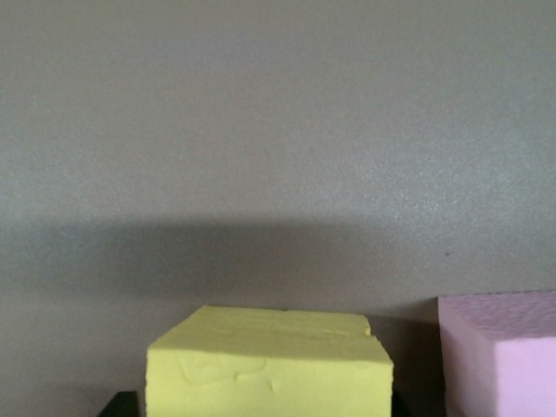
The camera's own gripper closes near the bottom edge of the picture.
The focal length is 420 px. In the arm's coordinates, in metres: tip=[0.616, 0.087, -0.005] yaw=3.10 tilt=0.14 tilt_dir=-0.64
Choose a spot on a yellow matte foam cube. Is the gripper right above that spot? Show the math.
Yellow matte foam cube: at (269, 401)
Going straight down, the gripper lands at: (257, 398)
Offset right in the image ≈ 0.014 m
Offset up in the image ≈ 0.024 m
Image right, in the arm's axes = (cos(yaw), sin(yaw)) = (cos(3.10), sin(3.10)) = (-0.999, 0.042)
Image up, in the arm's axes = (-sin(yaw), cos(yaw)) = (-0.042, -0.999)
Move = offset right × image right + offset up × image up = 0.014 × (-0.999, 0.042) + 0.024 × (-0.042, -0.999) = (-0.015, -0.023) m
Goal = tip + move = (0.616, 0.087) + (-0.015, -0.023) = (0.601, 0.064) m
Distance to move = √((-0.015)² + (-0.023)²) = 0.027 m
Lined up (within 0.02 m)? 0.027 ≥ 0.02, so no
